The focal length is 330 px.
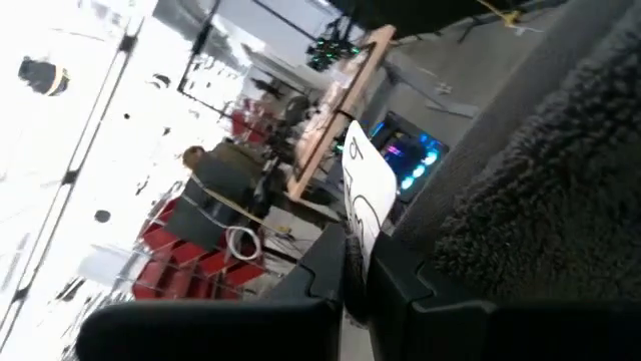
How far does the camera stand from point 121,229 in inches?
130.00

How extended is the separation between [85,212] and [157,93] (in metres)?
1.380

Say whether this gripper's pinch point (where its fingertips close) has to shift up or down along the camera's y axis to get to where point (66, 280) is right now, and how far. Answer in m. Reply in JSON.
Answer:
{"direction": "down", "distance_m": 0.943}

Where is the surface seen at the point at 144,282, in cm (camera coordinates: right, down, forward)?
(-173.8, 95.8, 313.2)

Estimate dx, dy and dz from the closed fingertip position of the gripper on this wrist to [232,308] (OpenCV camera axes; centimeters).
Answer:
(-2.0, -0.5, -7.4)

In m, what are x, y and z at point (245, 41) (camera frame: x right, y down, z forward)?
(-0.820, -1.505, 3.423)

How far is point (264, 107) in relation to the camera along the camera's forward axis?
11.456 ft

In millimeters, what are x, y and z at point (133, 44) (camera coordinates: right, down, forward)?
(-1862, -1365, 3154)

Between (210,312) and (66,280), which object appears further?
(66,280)

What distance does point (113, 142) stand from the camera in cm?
320.5

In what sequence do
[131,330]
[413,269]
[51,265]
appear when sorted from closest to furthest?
[131,330] → [413,269] → [51,265]

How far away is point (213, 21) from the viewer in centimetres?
332.6

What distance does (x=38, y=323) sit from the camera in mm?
3126

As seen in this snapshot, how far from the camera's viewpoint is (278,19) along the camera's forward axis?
11.364 ft

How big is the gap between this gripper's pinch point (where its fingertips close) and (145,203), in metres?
3.723

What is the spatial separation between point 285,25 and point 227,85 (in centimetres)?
90.5

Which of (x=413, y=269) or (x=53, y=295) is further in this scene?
(x=53, y=295)

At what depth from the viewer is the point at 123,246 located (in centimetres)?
332.2

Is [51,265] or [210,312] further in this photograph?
[51,265]

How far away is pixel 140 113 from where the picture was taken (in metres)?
3.248

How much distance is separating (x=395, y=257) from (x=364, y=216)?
15mm

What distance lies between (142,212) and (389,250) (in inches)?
148.53

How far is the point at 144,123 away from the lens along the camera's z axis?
128.57 inches

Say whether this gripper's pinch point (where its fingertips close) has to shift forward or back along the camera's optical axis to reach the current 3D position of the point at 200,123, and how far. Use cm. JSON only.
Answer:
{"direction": "forward", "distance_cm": 329.7}

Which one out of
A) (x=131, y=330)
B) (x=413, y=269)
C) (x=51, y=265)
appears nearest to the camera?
(x=131, y=330)

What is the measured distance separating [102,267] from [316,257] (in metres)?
4.012

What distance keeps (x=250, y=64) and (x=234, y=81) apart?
251 mm
